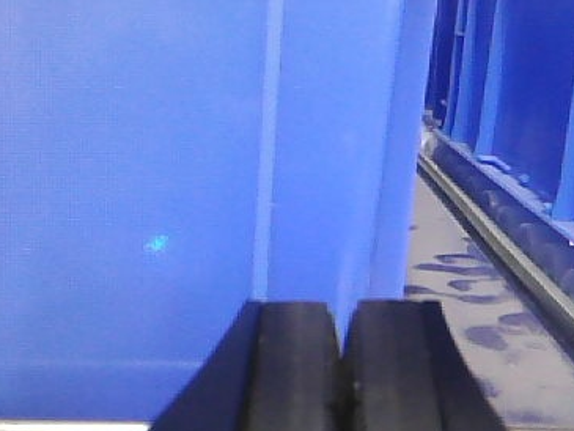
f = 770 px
Q1. Measured from the camera, is the point at column 82, row 233 farther than the point at column 274, row 326? Write 1 for yes and 0 for no.
A1. 1

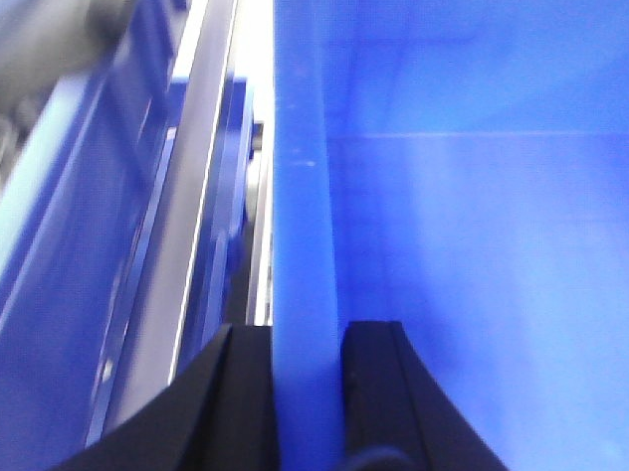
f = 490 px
Q2. Measured from the camera, is the point at column 42, row 222 farther than the point at column 181, row 260? Write 1 for yes and 0 for no.
A2. 0

